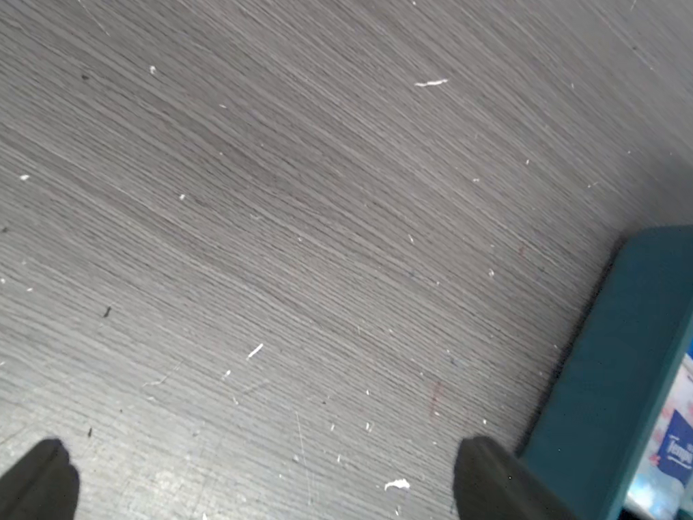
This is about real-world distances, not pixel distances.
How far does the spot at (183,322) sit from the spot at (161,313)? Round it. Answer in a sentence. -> I'd say 1 cm.
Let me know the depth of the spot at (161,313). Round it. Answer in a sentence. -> I'd say 20 cm.
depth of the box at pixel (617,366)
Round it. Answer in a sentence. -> The camera is 30 cm from the box at pixel (617,366).
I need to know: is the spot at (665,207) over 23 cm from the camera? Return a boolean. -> true
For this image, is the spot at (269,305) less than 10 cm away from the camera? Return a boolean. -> false
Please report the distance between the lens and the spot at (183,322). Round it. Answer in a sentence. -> That's 21 cm.
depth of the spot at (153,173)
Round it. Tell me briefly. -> Looks like 20 cm.
